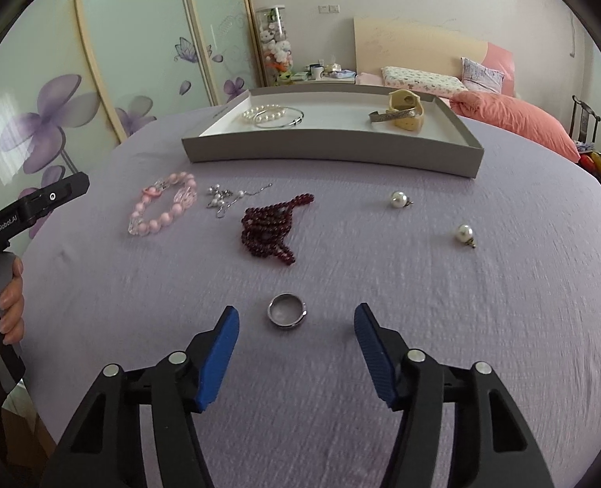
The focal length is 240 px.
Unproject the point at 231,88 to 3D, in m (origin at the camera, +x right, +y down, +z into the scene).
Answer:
(-0.519, -1.189, 1.511)

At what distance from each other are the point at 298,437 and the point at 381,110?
393 mm

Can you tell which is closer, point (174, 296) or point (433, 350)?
point (433, 350)

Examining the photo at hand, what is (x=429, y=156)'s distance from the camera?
7.61 inches

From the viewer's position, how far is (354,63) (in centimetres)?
162.8

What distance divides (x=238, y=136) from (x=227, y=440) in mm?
252

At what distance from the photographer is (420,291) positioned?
13.0 cm

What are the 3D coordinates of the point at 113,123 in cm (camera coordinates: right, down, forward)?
(-78.6, -51.5, 69.5)

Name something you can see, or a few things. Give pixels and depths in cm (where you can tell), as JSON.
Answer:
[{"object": "glossy wardrobe doors", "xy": [148, 51]}, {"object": "ring", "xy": [286, 311]}, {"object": "tray", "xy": [328, 151], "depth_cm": 22.0}]

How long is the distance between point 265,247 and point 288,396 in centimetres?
9.4

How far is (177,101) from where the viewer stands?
3.573 ft

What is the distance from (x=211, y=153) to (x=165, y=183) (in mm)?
63

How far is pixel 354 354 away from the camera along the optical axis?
0.11 m

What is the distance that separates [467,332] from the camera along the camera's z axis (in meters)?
0.11

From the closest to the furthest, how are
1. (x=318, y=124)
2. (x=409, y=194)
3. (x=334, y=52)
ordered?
(x=409, y=194)
(x=318, y=124)
(x=334, y=52)

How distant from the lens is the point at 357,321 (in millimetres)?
114

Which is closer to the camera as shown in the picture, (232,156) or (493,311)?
(493,311)

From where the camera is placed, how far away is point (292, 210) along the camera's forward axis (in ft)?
0.58
